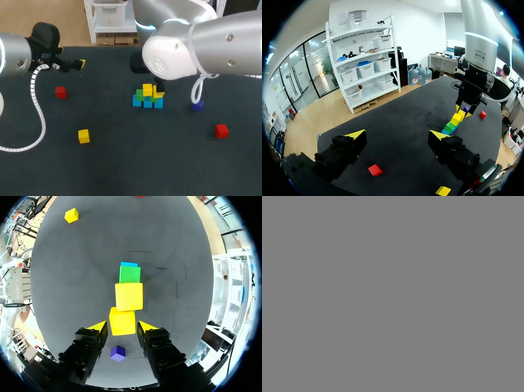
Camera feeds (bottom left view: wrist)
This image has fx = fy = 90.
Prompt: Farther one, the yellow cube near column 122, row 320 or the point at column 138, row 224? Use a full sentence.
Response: In terms of distance to the camera, between the yellow cube near column 122, row 320 and the point at column 138, row 224 the larger belongs to the point at column 138, row 224.

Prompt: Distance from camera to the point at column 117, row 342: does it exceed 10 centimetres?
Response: Yes

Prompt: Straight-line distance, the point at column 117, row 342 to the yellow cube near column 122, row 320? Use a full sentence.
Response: distance from the point at column 117, row 342 to the yellow cube near column 122, row 320 is roughly 14.3 centimetres

